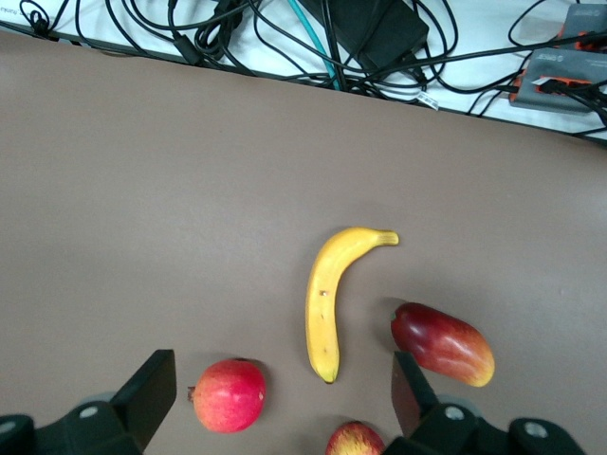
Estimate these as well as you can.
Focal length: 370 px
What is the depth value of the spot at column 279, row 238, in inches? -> Its depth is about 18.4 inches.
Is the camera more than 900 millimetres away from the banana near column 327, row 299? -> no
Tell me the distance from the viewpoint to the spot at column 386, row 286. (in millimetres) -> Estimated at 451 millimetres.
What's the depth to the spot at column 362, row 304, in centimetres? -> Looks like 45.1 centimetres.
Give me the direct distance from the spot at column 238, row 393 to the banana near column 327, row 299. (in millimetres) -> About 139 millimetres.
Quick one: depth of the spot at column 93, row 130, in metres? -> Looks like 0.501 metres.
